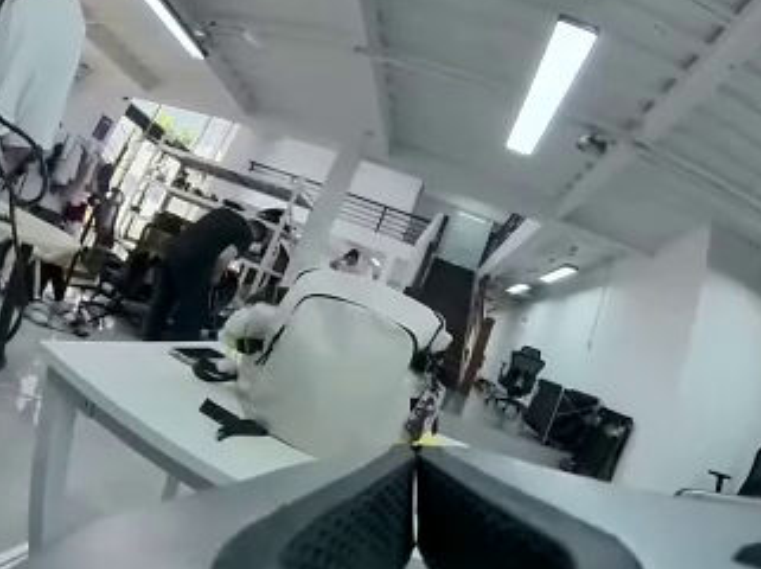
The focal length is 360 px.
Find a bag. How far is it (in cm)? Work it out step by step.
Position in the image: (330, 385)
Edge pixels: (270, 333), (414, 401)
Span in pixels = √((414 − 270)² + (401 − 333)²) = 159 px
True span ≈ 27.6 cm
Distance from the camera = focal length × true span ÷ span in pixels = 360 × 27.6 ÷ 159 = 62.5 cm
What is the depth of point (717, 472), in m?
2.263
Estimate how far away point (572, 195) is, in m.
3.330
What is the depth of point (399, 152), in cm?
389.4
